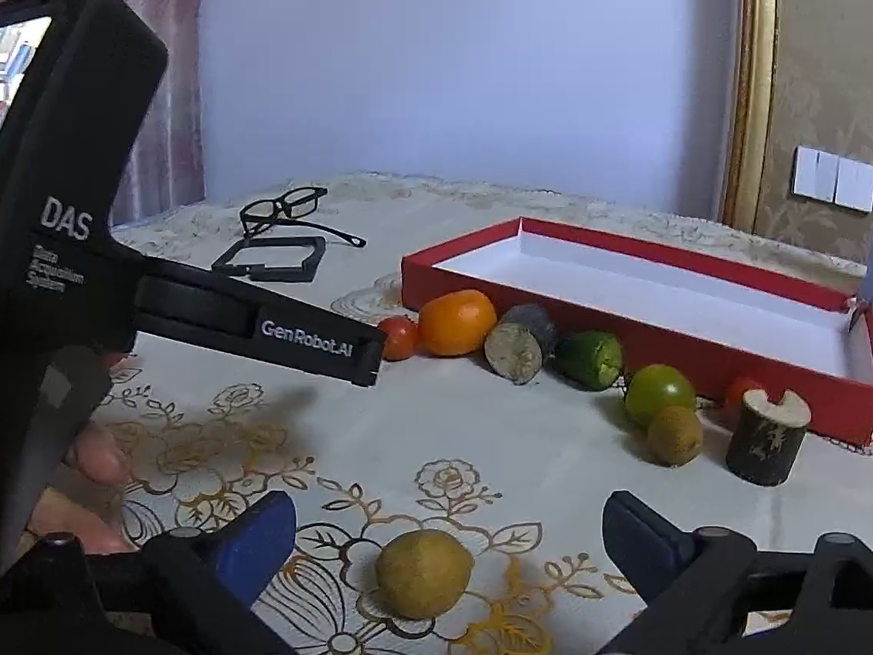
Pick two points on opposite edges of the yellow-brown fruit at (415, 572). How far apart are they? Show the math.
True span ≈ 2.8 cm
Edge pixels: (380, 551), (459, 599)
Span in pixels = √((459 − 380)² + (599 − 551)²) = 92 px
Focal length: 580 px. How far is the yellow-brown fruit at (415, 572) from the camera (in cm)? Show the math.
Distance from the camera = focal length × true span / span in pixels = 580 × 2.8 / 92 = 17.7 cm
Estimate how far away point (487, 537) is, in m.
0.203
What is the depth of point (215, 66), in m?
1.224
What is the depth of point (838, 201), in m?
0.858
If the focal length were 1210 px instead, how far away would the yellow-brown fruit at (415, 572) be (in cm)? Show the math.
Distance from the camera = focal length × true span / span in pixels = 1210 × 2.8 / 92 = 36.8 cm
